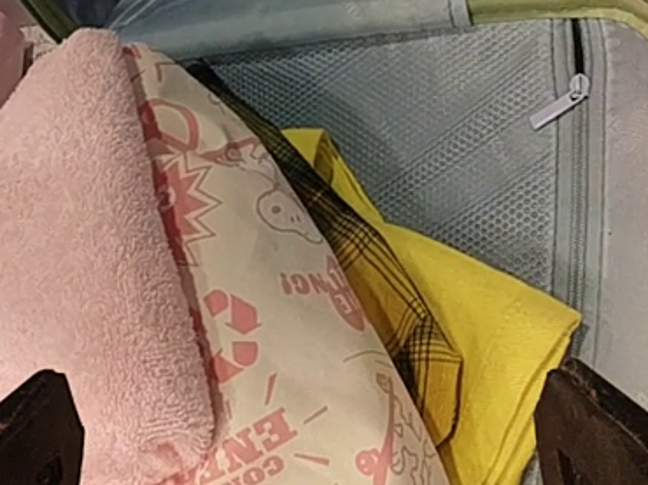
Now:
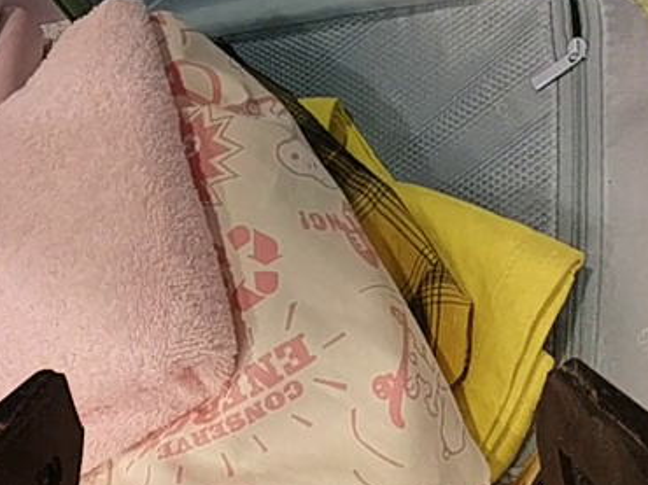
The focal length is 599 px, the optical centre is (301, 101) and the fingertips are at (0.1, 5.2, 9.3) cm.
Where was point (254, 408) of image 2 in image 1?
[233, 484]
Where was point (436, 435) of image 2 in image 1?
out of view
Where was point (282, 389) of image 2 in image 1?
[262, 465]
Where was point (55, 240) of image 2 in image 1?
[23, 295]
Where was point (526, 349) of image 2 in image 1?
[517, 413]
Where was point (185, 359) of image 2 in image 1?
[159, 437]
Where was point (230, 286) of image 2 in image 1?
[206, 354]
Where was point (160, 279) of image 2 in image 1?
[131, 353]
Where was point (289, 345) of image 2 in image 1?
[269, 421]
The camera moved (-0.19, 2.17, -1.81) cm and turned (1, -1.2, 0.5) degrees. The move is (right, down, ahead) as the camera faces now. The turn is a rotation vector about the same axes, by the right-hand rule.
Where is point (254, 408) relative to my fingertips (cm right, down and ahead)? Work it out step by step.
Match in image 1: (233, 484)
Lens distortion: too large to triangulate
Depth ≈ 17.2 cm
Right of the camera ≈ -1.5 cm
Down from the camera ≈ 9.7 cm
Offset = (right, down, depth) - fingertips = (-1.5, 9.7, 17.2) - (0.1, 5.2, 9.3) = (-1.6, 4.5, 7.9) cm
Between the fingers? no
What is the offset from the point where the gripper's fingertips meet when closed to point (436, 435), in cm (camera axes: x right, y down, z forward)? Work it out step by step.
Match in image 1: out of view, so can't triangulate
Depth ≈ 17.1 cm
Right of the camera ≈ 4.4 cm
Down from the camera ≈ 10.9 cm
Offset = (right, down, depth) - fingertips = (4.4, 10.9, 17.1) - (0.1, 5.2, 9.3) = (4.3, 5.7, 7.8) cm
Between the fingers? no
